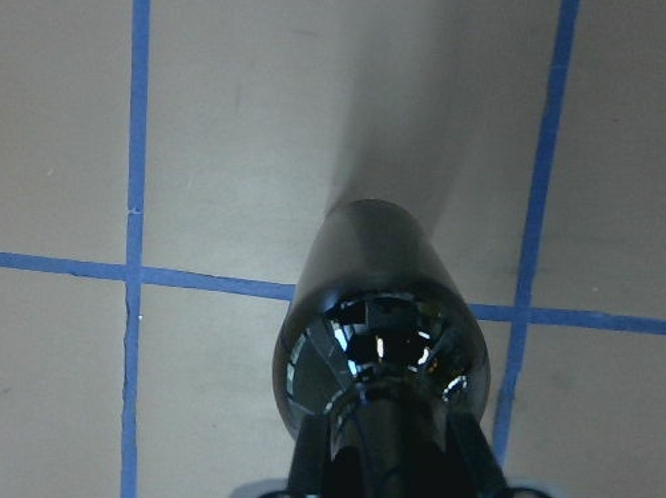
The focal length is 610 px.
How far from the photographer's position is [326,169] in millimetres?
365

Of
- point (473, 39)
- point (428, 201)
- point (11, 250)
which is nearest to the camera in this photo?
point (473, 39)

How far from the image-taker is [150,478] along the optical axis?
42.2 centimetres

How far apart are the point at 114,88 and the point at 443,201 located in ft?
0.67

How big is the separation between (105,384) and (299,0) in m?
0.27

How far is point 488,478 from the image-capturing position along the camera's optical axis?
12.6 centimetres

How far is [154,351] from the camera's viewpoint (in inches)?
15.73

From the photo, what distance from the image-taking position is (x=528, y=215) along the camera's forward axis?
364 millimetres

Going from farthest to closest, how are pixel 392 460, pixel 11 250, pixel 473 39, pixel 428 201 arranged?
1. pixel 11 250
2. pixel 428 201
3. pixel 473 39
4. pixel 392 460

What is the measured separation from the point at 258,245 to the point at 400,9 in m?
0.16

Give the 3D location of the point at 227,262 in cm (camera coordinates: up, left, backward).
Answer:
(-0.8, 6.5, -38.2)

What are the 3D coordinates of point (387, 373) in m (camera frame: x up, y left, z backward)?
(-0.037, -0.016, -0.182)

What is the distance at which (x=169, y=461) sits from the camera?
418 millimetres

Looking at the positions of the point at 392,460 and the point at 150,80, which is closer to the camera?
the point at 392,460

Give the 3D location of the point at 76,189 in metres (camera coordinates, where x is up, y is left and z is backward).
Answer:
(0.037, 0.157, -0.378)

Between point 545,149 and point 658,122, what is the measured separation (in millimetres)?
65

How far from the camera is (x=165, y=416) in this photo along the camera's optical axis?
41.0 cm

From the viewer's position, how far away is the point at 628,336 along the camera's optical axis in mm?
378

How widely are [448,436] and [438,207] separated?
0.23 m

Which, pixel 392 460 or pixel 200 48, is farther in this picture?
pixel 200 48

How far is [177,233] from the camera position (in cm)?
38.0

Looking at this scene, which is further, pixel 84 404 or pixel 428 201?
pixel 84 404

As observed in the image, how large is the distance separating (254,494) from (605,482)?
0.756 feet
